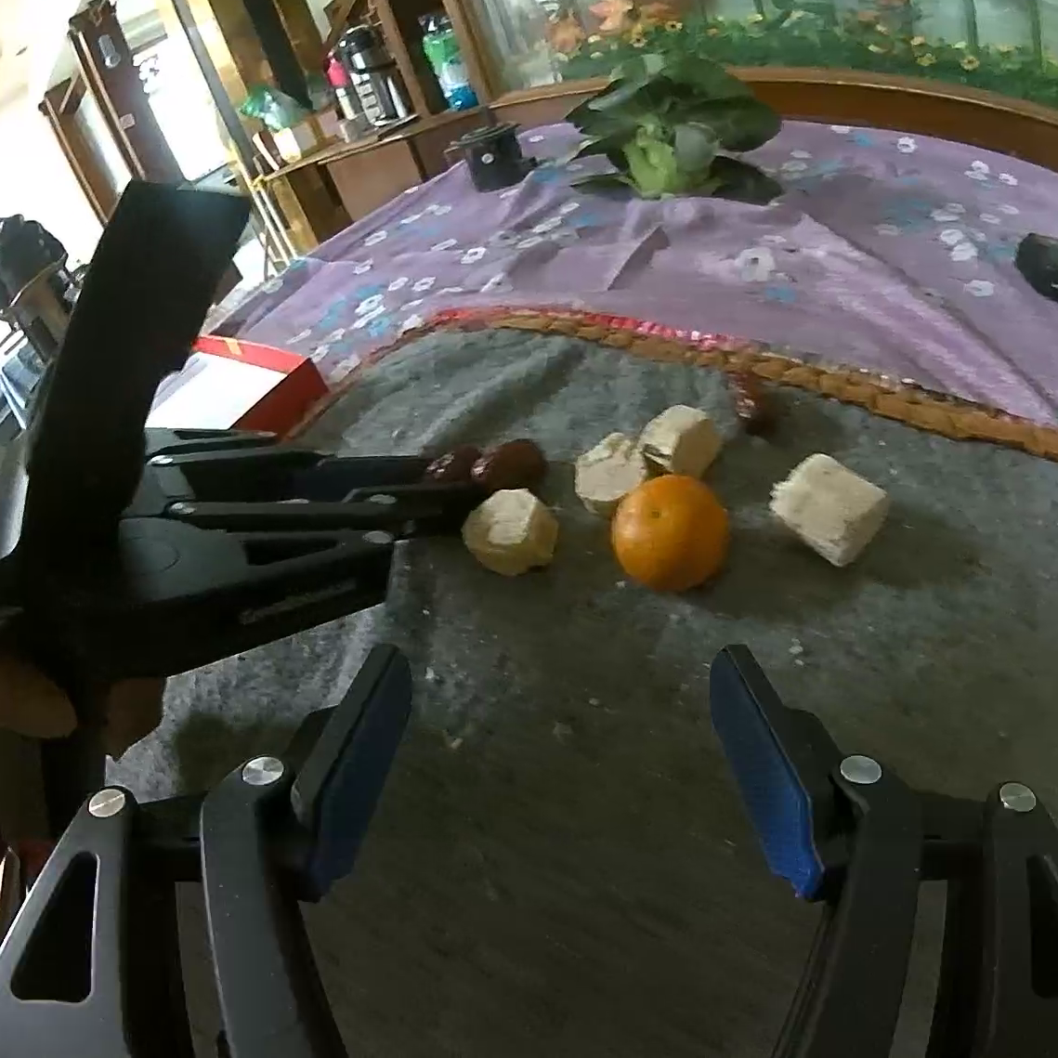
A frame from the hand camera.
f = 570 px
[request] When the pale beige fruit at (x=512, y=531) is moved to the orange at (x=672, y=536), does it go right or left in the photo?
[reply] Right.
[request] If the robot picked up the leafy green plant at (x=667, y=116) and carried it over to the pale beige fruit at (x=512, y=531), would it move up or down in the image?
[reply] Down.
[request] Is the orange at (x=672, y=536) under 1.7 centimetres across?
[reply] No.
[request] Using the leafy green plant as the anchor, which vertical direction in the image is the orange at (x=672, y=536)? Answer up or down.
[reply] Down.
[request] If the leafy green plant stays put, does the orange at (x=672, y=536) need a nudge closer to the camera or farther from the camera to meet it?
[reply] Farther.
[request] Would a robot that picked up the leafy green plant and carried it to the pale beige fruit at (x=512, y=531) need to move it farther from the camera or closer to the camera?
[reply] Closer.
